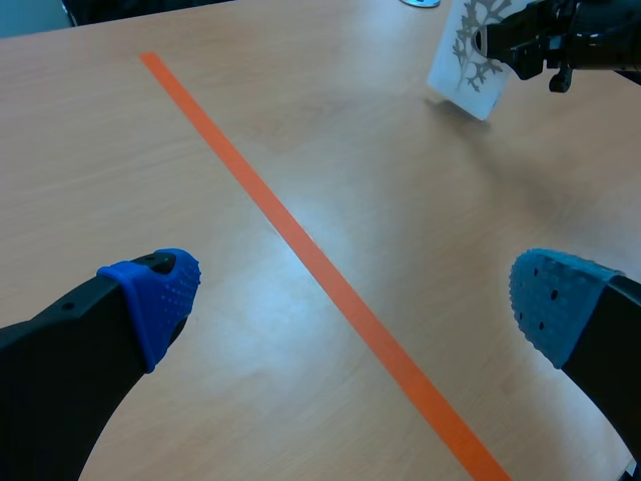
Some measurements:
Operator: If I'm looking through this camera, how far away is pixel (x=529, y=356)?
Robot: 0.281 m.
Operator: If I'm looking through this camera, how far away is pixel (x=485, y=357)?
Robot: 0.278 m.
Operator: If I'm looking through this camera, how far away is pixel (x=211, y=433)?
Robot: 0.232 m.
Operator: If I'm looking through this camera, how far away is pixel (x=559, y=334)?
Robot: 0.094 m.
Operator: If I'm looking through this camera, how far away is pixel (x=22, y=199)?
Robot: 0.309 m.
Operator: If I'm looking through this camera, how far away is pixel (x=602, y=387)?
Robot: 0.085 m.
